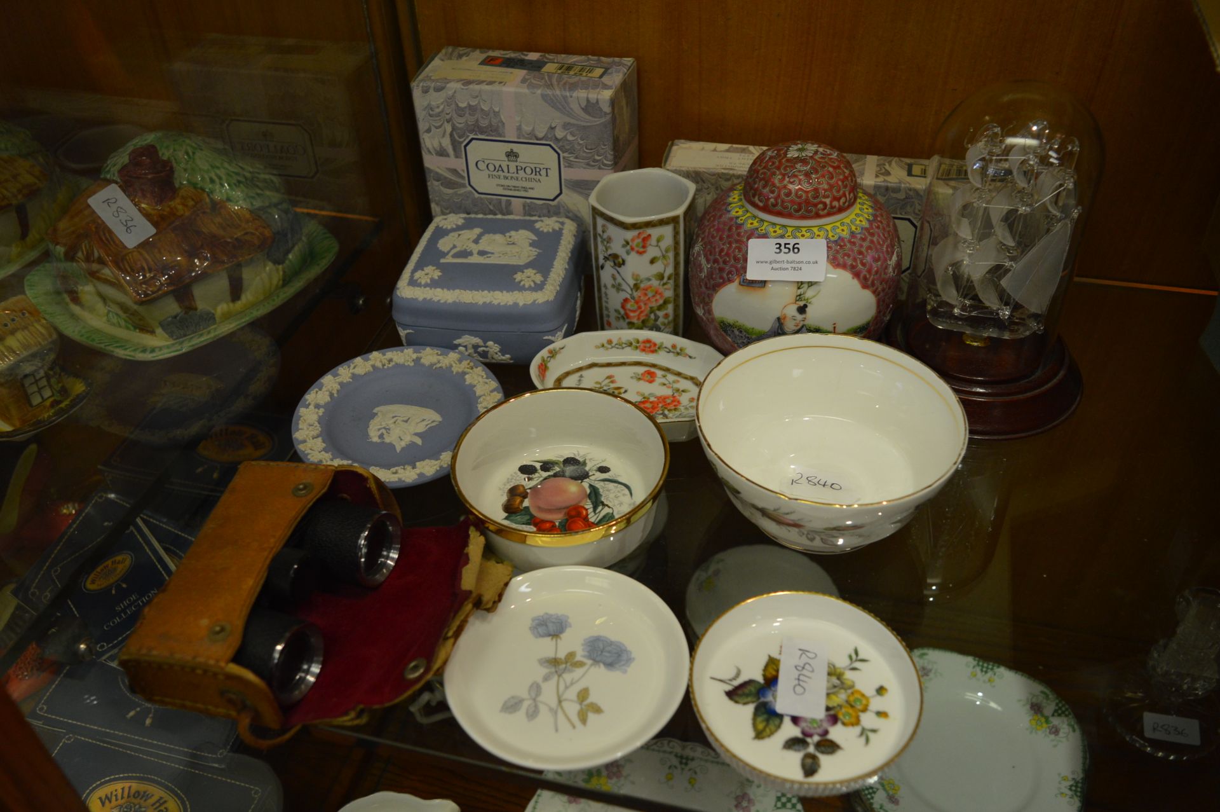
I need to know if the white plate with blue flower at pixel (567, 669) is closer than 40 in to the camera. Yes.
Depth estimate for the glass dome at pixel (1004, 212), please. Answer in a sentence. The glass dome at pixel (1004, 212) is at a depth of 25.7 in.
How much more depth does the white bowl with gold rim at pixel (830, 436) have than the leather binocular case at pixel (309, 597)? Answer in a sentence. The depth gap between the leather binocular case at pixel (309, 597) and the farther white bowl with gold rim at pixel (830, 436) is 3.9 in.
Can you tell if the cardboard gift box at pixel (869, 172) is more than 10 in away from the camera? Yes.
